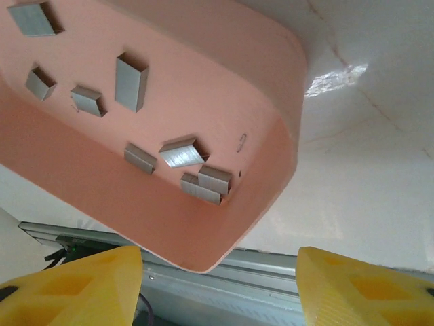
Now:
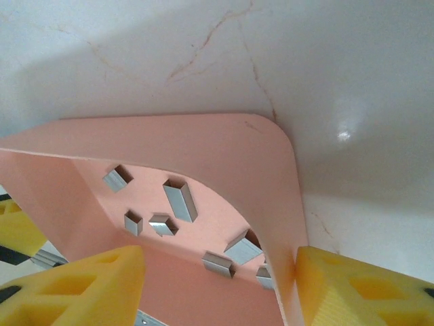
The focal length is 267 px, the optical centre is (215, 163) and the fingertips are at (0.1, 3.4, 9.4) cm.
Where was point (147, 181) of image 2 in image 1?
[89, 43]
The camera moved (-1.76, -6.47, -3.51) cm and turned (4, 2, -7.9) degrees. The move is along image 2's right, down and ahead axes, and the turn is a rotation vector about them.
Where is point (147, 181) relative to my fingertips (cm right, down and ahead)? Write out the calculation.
In image 1: (89, 43)
Lens distortion: small
Without the rotation = (89, 43) rotated by (-4, -2, 7.9) degrees = (98, 47)
Shift in y = 47 - 181 = -134 px
Pixels from centre = 47 - 163 = -116 px
Depth = (focal length * move down - pixels from centre * move ahead) / shift = (267 * (-6.47) - (-116) * (-3.51)) / (-134) = (-1727.49 - 407.16) / (-134) = -2134.65 / (-134) = 15.9 cm
Right of the camera = (x - centre x) * depth / focal length = (147 - 215) * 15.9 / 267 = -4.0 cm
Down from the camera = (y - centre y) * depth / focal length = (181 - 163) * 15.9 / 267 = 1.1 cm
From the fingertips = (right, down, depth) - fingertips = (-4.0, 1.1, 15.9) - (0.1, 3.4, 9.4) = (-4.1, -2.3, 6.5) cm
Between the fingers? no
